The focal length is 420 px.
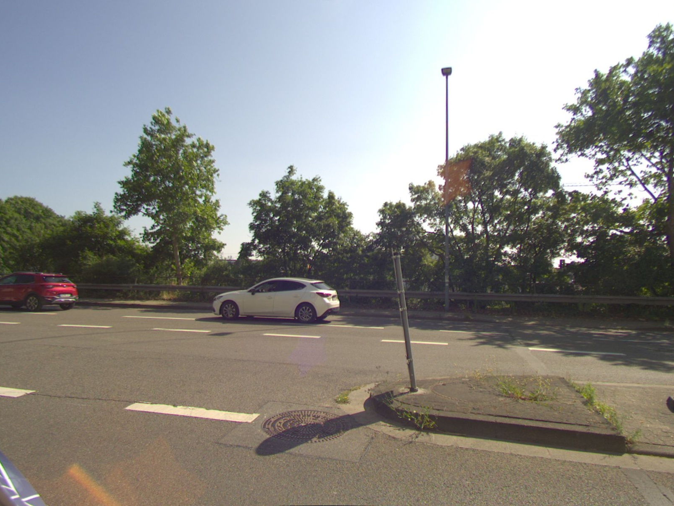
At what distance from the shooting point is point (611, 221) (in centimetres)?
1881

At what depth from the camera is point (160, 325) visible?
1208 cm

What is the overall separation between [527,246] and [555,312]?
494 cm

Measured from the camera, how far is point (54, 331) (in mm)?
10208

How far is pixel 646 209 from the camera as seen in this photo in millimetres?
20837

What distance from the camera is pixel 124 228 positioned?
2689 cm

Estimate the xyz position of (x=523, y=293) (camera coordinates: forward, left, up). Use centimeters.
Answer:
(1756, -771, -161)

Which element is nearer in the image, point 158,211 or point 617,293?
point 617,293

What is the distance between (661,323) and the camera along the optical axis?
1443 centimetres

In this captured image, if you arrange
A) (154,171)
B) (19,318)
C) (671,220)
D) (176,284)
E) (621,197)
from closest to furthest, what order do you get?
(19,318), (671,220), (621,197), (154,171), (176,284)

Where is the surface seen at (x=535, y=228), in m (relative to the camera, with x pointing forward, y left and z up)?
(19.58, -9.14, 1.10)

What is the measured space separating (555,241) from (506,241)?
2155 mm

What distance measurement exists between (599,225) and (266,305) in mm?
16439

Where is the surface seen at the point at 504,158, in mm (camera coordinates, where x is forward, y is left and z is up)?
(20347, -8043, 4421)

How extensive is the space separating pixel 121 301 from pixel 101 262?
3412 mm

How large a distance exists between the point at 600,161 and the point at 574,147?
135 inches

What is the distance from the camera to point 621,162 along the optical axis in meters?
20.4

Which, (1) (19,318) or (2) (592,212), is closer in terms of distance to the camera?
(1) (19,318)

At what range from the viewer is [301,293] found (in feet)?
44.0

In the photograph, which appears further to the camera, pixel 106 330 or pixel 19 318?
pixel 19 318

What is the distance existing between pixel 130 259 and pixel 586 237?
25699mm

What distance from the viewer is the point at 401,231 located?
20.7 metres

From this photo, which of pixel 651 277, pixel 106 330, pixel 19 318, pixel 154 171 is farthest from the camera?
pixel 154 171
